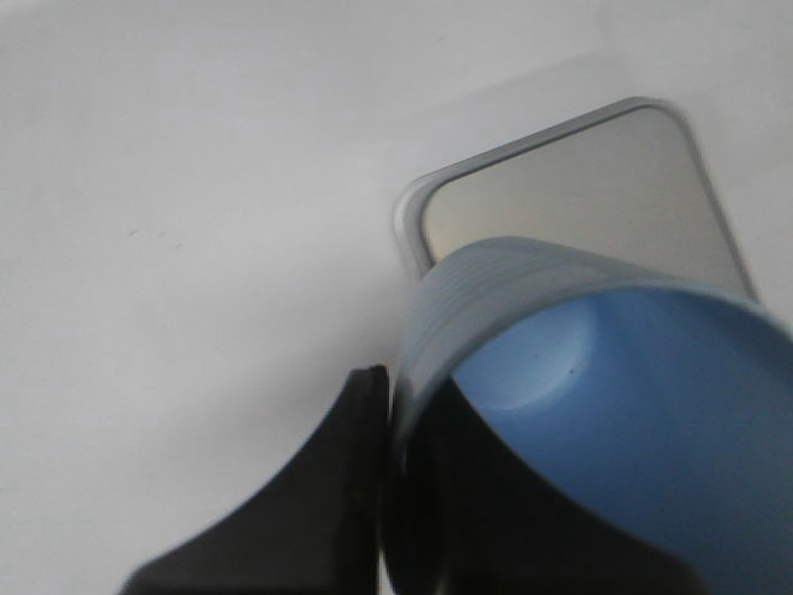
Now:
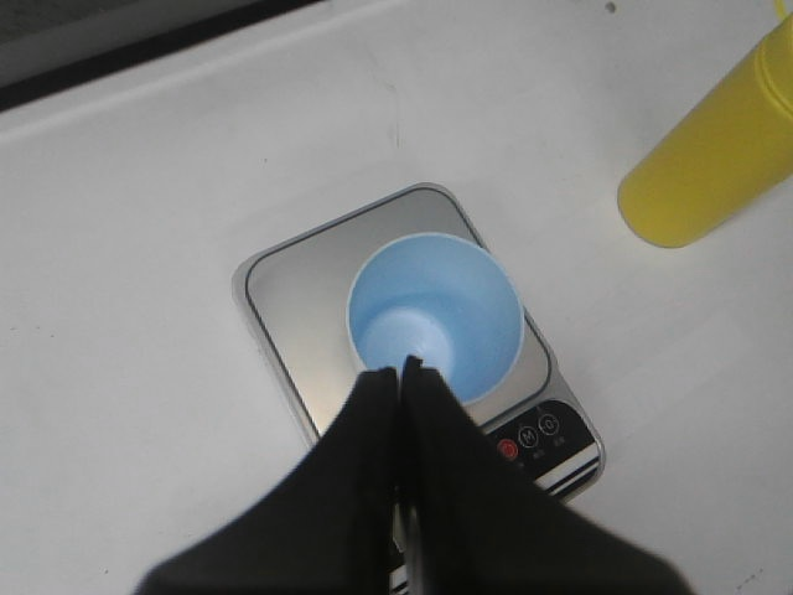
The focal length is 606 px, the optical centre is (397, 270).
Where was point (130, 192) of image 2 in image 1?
[271, 67]
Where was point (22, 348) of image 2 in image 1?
[145, 258]
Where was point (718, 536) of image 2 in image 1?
out of view
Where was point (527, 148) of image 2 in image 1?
[765, 55]
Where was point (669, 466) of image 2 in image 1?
out of view
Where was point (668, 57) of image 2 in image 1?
out of view
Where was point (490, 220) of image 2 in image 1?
[708, 149]
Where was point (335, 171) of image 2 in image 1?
[524, 64]
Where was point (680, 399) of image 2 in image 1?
out of view
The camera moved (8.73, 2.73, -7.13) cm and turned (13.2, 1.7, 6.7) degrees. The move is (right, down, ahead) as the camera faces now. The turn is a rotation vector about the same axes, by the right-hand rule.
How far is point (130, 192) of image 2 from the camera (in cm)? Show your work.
Match in image 1: (271, 67)
Lens distortion: small
With the camera's turn undone = (271, 67) rotated by (-13.2, -1.7, -6.7) degrees = (244, 229)
Disparity in x = 244 − 130 = 114 px
Pixels from centre = 244 − 397 = -153 px
Depth = (focal length × move right − pixels from centre × move ahead) / disparity = (606 × 8.73 − (-153) × (-7.13)) / 114 = (5290.38 − 1090.89) / 114 = 4199.49 / 114 = 36.8 cm
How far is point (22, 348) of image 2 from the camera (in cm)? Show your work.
Match in image 1: (145, 258)
Lens distortion: small
With the camera's turn undone = (145, 258) rotated by (-13.2, -1.7, -6.7) degrees = (125, 432)
Disparity in x = 125 − 22 = 103 px
Pixels from centre = 125 − 397 = -272 px
Depth = (focal length × move right − pixels from centre × move ahead) / disparity = (606 × 8.73 − (-272) × (-7.13)) / 103 = (5290.38 − 1939.36) / 103 = 3351.02 / 103 = 32.5 cm
